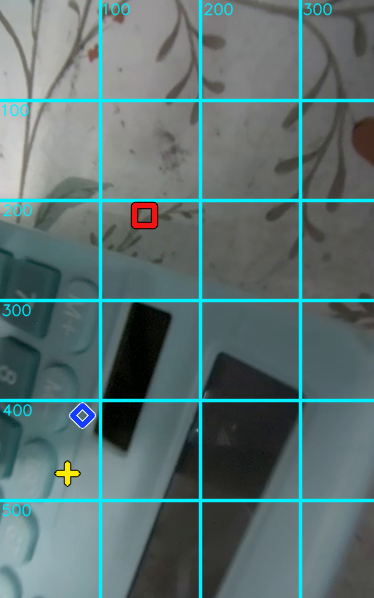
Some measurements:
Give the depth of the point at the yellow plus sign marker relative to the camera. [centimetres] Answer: about 7.8 cm
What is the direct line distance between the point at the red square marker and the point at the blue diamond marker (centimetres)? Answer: about 5.7 cm
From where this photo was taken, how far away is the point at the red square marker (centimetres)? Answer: about 10.1 cm
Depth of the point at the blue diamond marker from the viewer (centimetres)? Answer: about 7.7 cm
